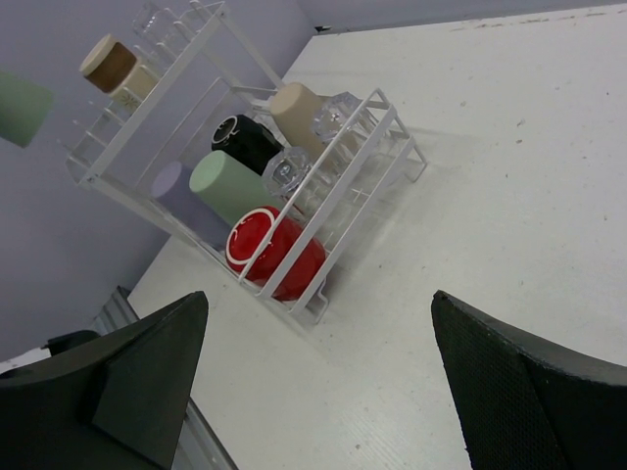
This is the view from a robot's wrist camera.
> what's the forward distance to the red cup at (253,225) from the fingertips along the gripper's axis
20.4 centimetres
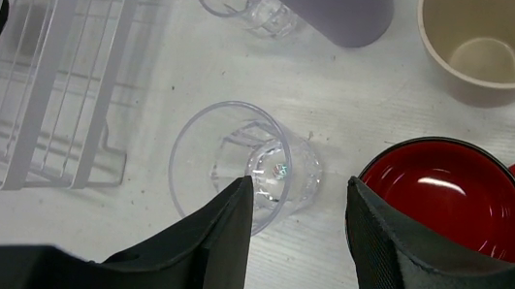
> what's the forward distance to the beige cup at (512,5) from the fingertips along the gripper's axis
11.9 centimetres
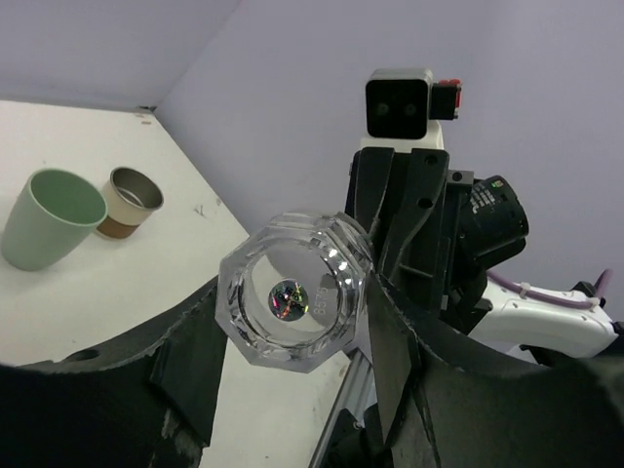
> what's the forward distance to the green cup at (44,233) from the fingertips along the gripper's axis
17.8 centimetres
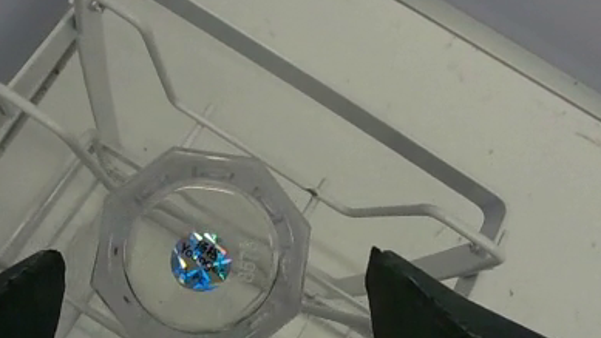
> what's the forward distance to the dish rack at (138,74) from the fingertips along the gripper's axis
27.8 centimetres
